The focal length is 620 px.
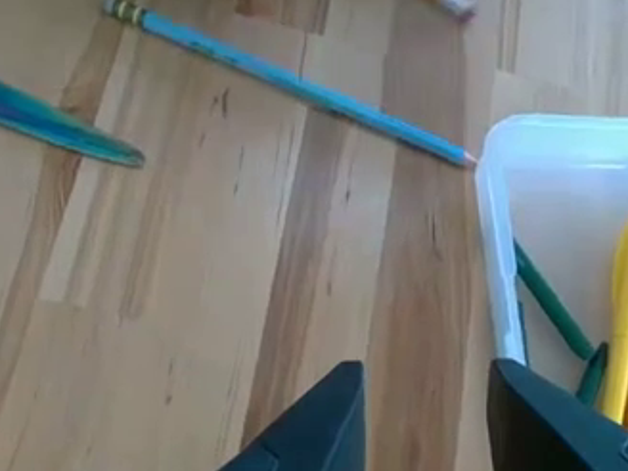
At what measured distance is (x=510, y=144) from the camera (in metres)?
0.284

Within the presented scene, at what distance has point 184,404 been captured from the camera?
24.1cm

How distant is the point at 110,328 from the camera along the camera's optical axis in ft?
0.810

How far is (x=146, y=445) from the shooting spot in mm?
234

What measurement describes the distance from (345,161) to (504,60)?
0.107 metres

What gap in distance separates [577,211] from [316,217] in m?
0.126

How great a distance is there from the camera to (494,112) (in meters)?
0.309

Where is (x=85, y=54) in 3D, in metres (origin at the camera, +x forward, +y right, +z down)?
(0.286, -0.100, -0.079)

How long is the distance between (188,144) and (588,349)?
7.83 inches

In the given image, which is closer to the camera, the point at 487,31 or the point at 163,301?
the point at 163,301

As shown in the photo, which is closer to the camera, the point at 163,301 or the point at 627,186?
the point at 163,301

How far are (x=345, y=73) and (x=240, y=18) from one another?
0.056 meters

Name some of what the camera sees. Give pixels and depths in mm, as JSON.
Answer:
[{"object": "blue pencil", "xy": [288, 79], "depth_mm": 296}, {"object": "green pen", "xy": [552, 314], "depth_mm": 269}]

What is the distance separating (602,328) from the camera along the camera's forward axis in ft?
0.896

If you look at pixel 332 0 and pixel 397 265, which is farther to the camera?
pixel 332 0

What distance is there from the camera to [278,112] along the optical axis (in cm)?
29.0

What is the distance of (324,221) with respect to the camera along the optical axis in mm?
275

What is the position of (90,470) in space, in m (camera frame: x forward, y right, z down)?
(0.228, -0.082, 0.086)
